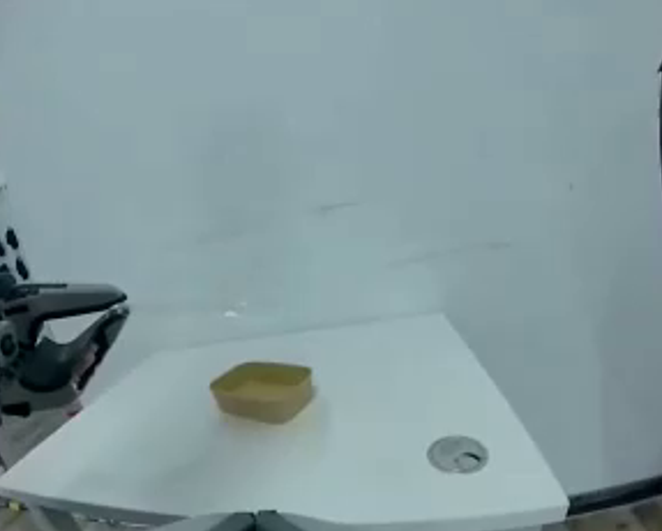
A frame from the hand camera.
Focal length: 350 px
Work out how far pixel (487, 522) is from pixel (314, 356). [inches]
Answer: 18.0 inches
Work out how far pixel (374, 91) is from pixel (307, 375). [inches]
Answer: 24.3 inches
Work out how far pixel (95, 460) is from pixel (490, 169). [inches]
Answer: 37.1 inches
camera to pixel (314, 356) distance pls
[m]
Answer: 0.675 metres
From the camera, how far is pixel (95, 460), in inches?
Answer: 15.3 inches
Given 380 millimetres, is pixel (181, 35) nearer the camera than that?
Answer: No
